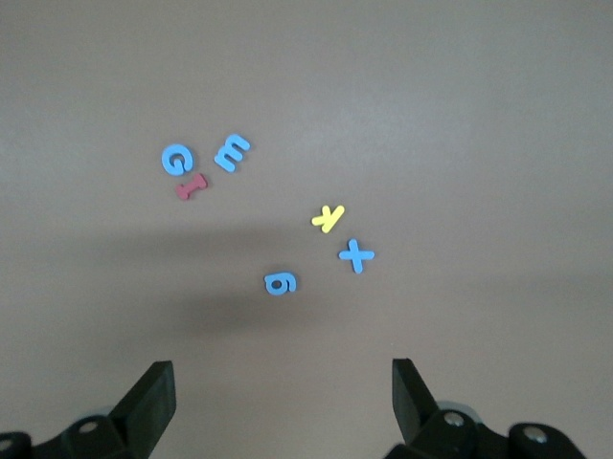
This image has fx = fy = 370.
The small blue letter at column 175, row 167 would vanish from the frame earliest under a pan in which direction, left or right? right
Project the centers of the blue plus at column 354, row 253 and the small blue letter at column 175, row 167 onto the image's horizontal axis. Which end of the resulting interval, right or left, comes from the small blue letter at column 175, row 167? left
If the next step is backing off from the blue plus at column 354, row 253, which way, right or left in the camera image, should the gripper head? left
